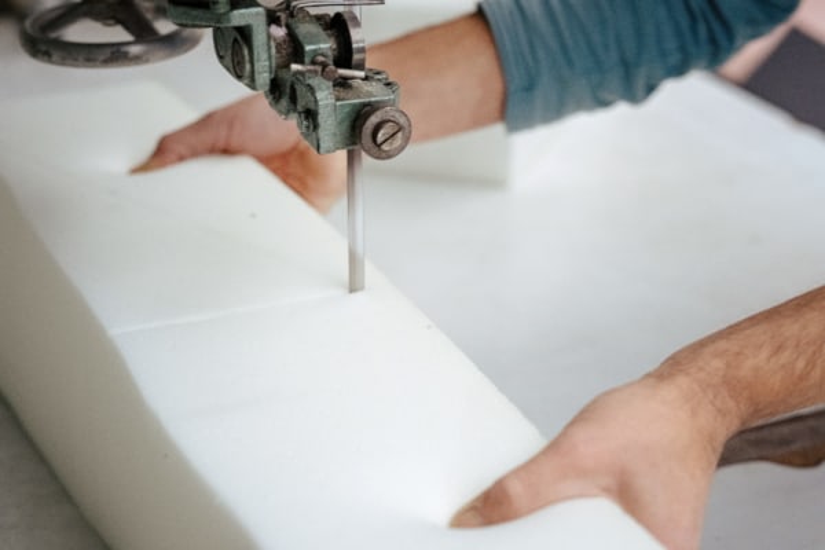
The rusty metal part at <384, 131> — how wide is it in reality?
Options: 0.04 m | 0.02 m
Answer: 0.04 m
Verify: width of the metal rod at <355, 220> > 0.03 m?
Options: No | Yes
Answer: No
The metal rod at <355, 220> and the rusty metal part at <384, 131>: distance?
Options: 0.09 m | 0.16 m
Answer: 0.16 m
